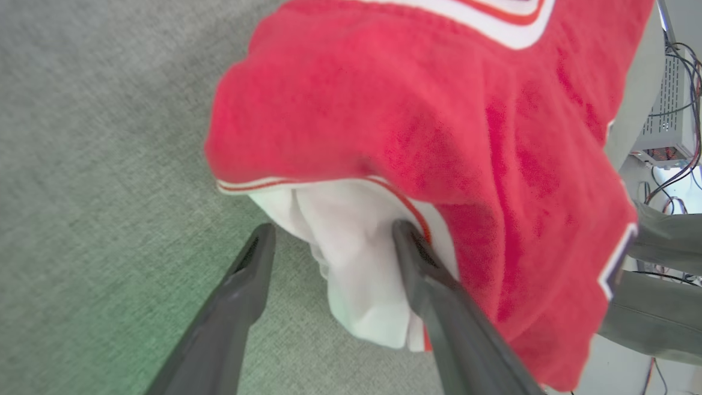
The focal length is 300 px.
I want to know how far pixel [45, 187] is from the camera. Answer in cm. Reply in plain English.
Pixel [45, 187] appears at a camera distance of 8.1cm.
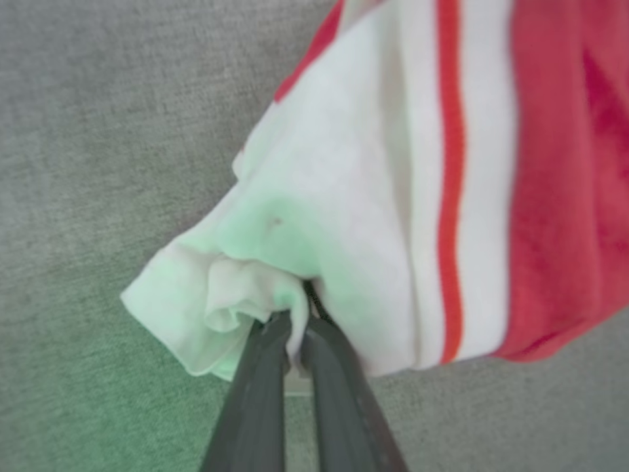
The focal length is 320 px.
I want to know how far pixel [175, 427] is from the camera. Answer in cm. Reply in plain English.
Pixel [175, 427] appears at a camera distance of 9.5cm.
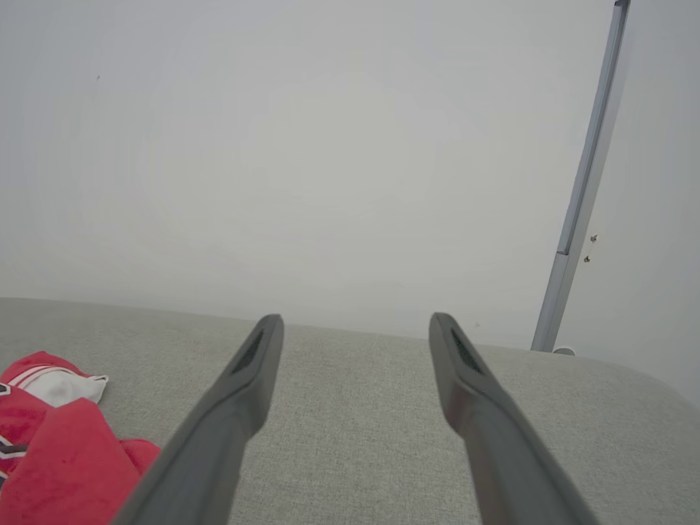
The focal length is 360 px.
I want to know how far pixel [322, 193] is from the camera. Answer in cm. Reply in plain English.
Pixel [322, 193] appears at a camera distance of 60.4cm.
